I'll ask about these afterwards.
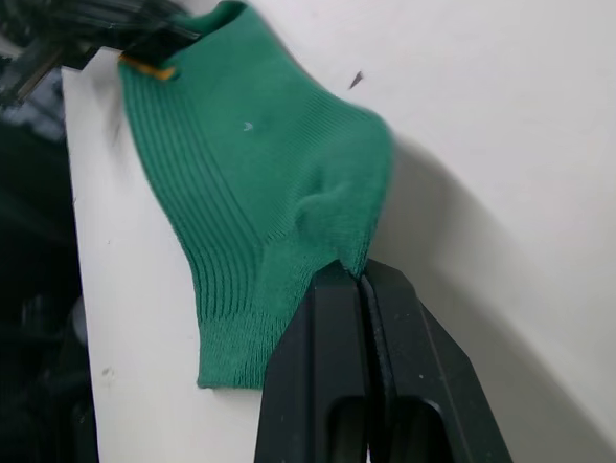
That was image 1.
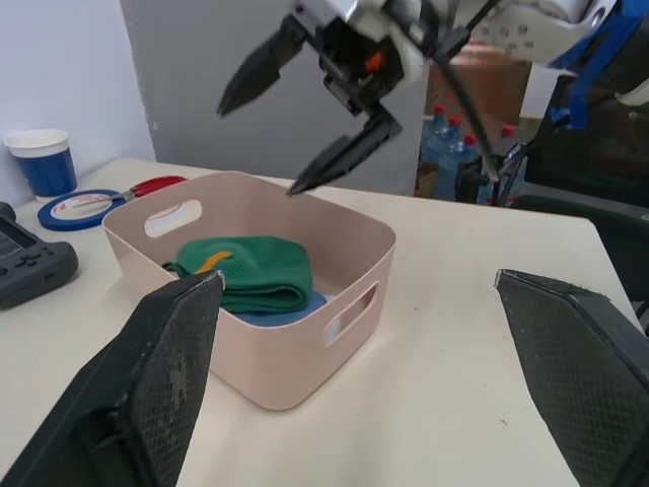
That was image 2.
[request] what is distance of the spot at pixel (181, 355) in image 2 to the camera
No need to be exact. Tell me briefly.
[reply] Approximately 7 cm.
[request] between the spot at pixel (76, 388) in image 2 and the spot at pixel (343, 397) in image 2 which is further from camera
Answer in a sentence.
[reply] That would be the spot at pixel (343, 397) in image 2.
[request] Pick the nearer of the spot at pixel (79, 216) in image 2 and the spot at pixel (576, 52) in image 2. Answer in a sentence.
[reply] The spot at pixel (576, 52) in image 2 is the nearer one.
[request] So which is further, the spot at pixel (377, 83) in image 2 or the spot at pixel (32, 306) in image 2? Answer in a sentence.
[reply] The spot at pixel (32, 306) in image 2 is the more distant one.
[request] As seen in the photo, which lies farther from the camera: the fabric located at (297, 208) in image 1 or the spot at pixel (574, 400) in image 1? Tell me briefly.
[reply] Farther: the fabric located at (297, 208) in image 1
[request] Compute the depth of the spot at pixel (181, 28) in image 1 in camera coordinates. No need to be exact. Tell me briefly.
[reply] Close to 20 cm.
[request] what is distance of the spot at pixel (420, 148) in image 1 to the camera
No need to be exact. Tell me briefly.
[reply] 13 cm.
